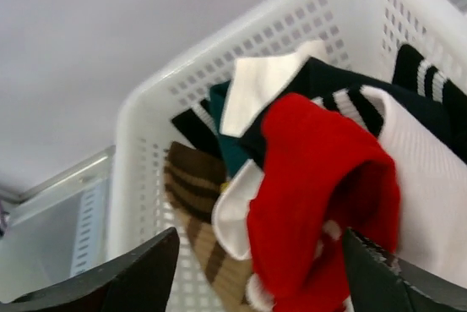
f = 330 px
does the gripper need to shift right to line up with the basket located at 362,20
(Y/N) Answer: Y.
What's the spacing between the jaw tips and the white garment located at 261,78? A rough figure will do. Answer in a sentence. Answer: From the fingertips, the distance to the white garment located at 261,78 comes to 7 inches.
